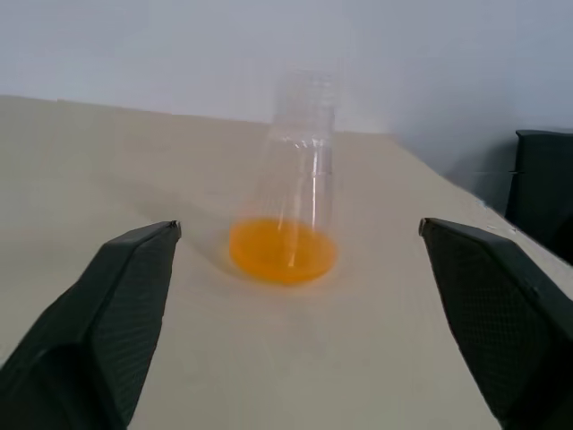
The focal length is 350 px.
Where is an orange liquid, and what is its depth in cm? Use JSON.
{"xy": [283, 251], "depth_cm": 31.4}
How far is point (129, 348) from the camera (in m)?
0.069
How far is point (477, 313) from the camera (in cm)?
7.4
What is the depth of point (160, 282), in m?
0.087
